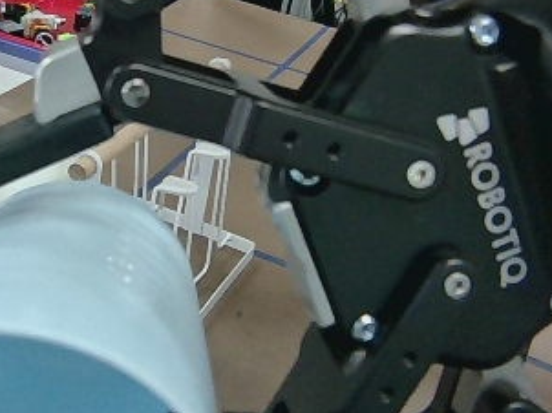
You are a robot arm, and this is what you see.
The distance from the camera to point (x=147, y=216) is 0.20 m.
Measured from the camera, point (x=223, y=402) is 0.63 m away.
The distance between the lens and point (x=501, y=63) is 0.17 m.
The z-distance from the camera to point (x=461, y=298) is 0.18 m.
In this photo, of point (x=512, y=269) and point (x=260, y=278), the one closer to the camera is point (x=512, y=269).
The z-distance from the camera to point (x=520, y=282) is 0.19 m.
